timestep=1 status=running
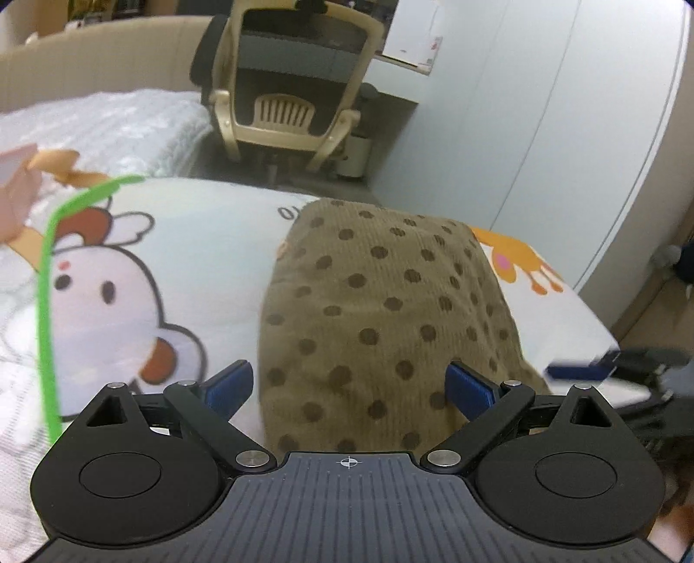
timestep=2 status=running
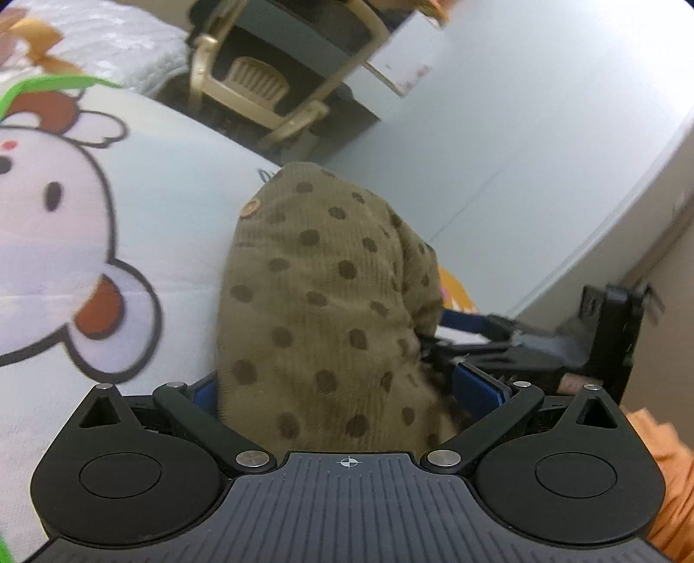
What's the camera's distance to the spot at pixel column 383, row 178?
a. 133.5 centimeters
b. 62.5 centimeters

a. 133.5 centimeters

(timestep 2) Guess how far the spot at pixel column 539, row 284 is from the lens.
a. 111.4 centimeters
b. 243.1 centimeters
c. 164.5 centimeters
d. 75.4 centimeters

d. 75.4 centimeters

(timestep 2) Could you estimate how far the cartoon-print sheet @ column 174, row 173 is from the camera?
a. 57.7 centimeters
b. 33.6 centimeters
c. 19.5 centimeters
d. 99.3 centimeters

c. 19.5 centimeters

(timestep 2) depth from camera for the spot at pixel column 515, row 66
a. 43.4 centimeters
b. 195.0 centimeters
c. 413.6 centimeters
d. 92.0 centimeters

d. 92.0 centimeters

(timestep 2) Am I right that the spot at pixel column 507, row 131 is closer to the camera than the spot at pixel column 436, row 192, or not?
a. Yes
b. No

a. Yes

